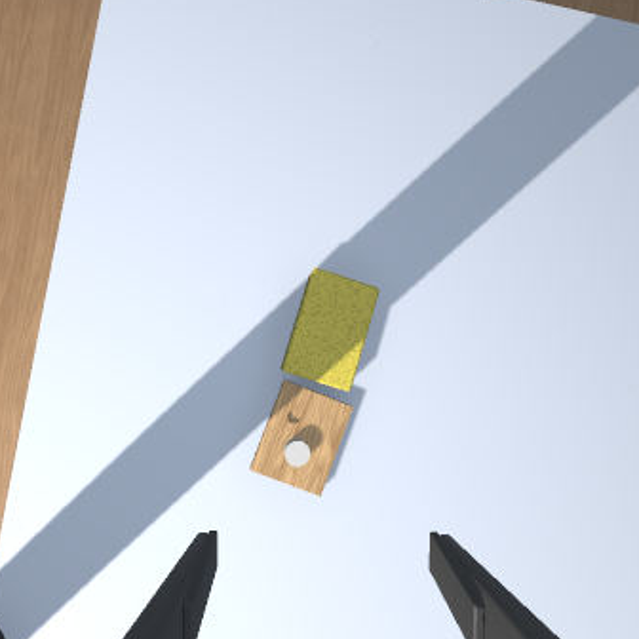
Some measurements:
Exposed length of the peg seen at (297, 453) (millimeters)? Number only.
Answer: 13
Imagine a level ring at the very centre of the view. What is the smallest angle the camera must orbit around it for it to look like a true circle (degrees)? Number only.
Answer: 10
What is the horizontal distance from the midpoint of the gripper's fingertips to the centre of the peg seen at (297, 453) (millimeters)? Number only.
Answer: 37
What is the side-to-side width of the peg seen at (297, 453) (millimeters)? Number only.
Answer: 23
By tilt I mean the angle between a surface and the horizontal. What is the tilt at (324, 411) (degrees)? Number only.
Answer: 0
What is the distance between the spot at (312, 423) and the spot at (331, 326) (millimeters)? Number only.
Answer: 92
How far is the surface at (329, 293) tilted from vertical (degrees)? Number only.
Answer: 90
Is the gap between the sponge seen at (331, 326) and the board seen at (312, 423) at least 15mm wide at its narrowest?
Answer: No
